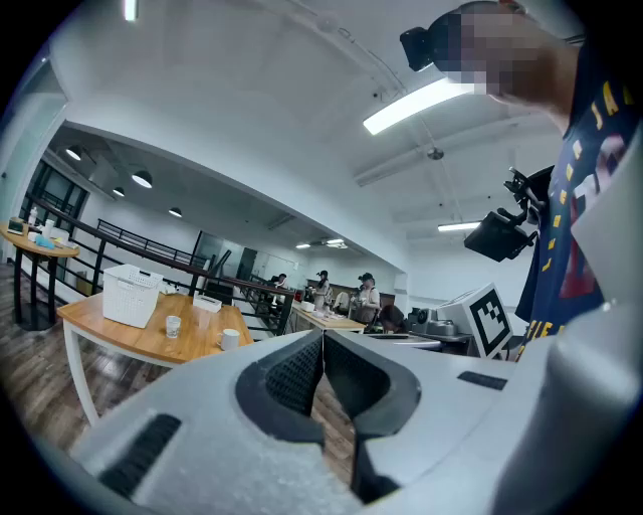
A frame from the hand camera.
Estimate the camera's range to point column 305, row 209. (Unit: feet)
Answer: 7.3 feet.
Estimate the camera's range to point column 237, row 168. (Unit: feet)
Answer: 5.4 feet.
Estimate the camera's range to point column 375, row 229. (Unit: feet)
Answer: 10.8 feet.
Estimate the camera's range to point column 356, row 127. (Unit: feet)
Answer: 6.3 feet.
Estimate the camera's range to point column 294, row 134. (Unit: feet)
Answer: 7.1 feet.
